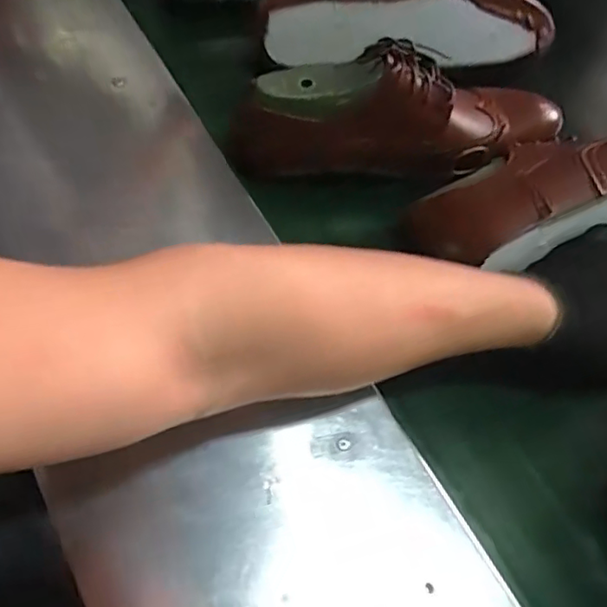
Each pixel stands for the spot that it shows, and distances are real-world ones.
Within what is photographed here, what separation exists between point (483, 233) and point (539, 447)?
0.555ft

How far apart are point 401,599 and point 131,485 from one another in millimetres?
175

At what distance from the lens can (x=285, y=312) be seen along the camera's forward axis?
264 mm

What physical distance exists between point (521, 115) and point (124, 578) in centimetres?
48.0

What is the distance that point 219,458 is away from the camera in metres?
0.38

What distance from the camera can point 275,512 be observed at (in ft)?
1.21

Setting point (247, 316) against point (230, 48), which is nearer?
point (247, 316)

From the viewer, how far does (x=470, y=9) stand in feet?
1.78

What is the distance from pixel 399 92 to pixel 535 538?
1.152ft

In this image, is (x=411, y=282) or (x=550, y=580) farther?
(x=550, y=580)

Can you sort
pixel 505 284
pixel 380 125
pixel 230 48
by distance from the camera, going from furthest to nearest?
pixel 230 48 > pixel 380 125 > pixel 505 284

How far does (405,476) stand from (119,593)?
0.19 m

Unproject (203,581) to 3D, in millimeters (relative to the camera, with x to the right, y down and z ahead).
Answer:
(-59, 163, 349)

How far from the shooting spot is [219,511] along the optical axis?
1.193ft

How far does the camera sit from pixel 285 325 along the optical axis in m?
0.27

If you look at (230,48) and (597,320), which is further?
(230,48)

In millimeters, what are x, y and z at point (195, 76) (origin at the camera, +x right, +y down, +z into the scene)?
(-125, -262, 686)

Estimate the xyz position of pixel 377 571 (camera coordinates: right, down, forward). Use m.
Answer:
(0.044, 0.161, 0.361)

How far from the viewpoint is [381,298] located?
0.30m

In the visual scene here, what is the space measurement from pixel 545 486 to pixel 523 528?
36 millimetres

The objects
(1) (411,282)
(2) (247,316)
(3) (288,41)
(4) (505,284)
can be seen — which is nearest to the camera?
(2) (247,316)

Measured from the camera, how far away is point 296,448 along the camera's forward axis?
1.276 ft

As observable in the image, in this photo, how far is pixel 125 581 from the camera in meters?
0.35
